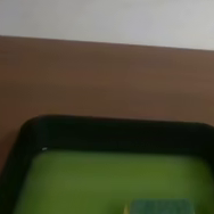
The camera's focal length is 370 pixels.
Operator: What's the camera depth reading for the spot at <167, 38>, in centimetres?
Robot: 61cm.
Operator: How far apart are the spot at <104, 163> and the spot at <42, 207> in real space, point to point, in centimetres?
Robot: 7cm.
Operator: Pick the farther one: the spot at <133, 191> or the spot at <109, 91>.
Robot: The spot at <109, 91>.
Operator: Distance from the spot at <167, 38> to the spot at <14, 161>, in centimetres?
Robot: 38cm.
